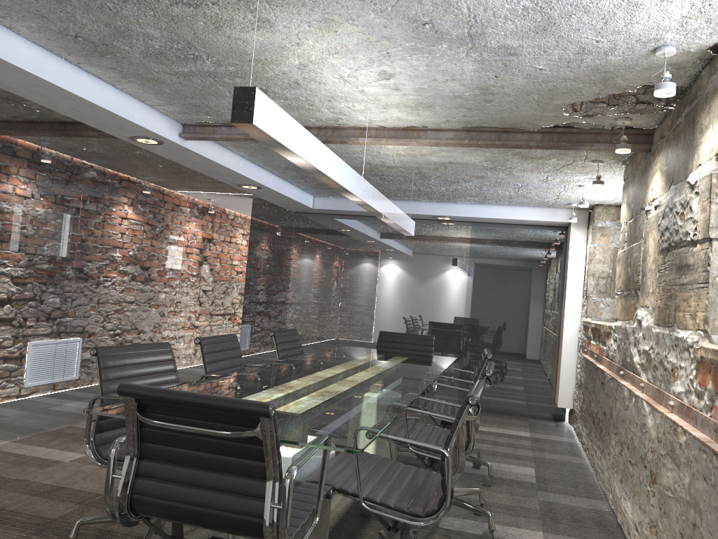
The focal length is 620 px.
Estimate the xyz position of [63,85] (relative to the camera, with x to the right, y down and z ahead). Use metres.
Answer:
(-1.44, -0.89, 3.02)

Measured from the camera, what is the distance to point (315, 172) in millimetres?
2586

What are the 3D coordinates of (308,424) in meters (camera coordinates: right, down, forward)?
(-0.17, 0.50, 2.02)

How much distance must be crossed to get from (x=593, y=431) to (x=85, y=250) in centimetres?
400

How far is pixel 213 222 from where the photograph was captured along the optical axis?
650 centimetres

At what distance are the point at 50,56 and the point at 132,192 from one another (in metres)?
2.25

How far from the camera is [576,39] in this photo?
230 cm

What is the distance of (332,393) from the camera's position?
8.73 ft

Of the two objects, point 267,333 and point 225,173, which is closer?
point 225,173

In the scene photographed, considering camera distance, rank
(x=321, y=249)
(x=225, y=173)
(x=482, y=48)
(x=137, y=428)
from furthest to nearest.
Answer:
(x=321, y=249) > (x=225, y=173) > (x=482, y=48) > (x=137, y=428)

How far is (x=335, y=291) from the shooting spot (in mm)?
7103

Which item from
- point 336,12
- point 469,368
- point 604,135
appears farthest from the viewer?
point 469,368

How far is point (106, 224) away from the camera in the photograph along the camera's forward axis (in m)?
4.81

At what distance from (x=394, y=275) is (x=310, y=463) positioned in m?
4.59

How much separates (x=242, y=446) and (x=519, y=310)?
17.2 feet

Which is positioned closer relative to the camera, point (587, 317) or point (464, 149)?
point (464, 149)

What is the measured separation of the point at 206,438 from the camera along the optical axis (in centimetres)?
177

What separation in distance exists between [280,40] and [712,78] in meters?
1.67

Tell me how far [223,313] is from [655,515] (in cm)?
509

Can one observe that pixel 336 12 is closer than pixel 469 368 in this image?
Yes

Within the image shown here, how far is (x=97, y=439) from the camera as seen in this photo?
2.47 m

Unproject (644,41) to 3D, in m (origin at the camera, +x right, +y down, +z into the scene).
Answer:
(1.04, -0.83, 2.27)

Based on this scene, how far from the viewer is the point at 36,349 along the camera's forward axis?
4199 mm
